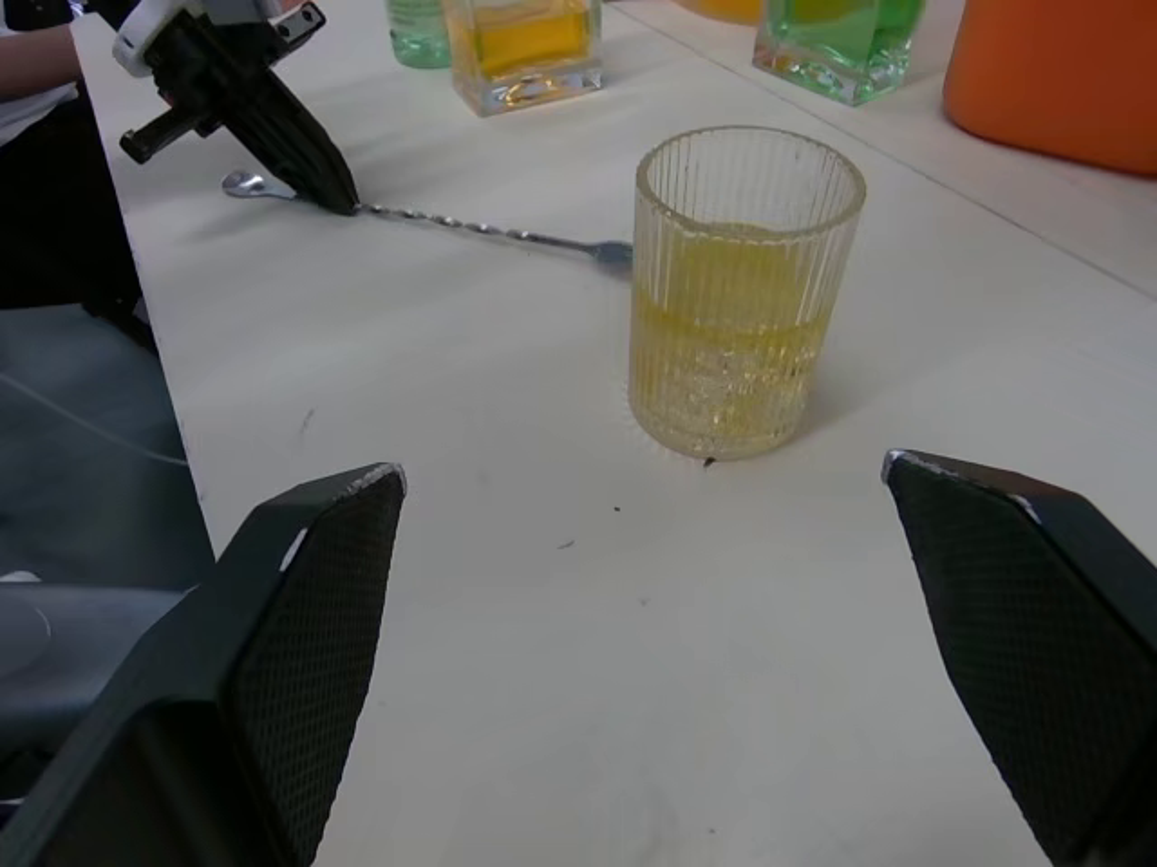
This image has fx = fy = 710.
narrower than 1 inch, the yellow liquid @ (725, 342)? No
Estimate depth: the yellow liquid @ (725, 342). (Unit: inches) Around 9.1 inches
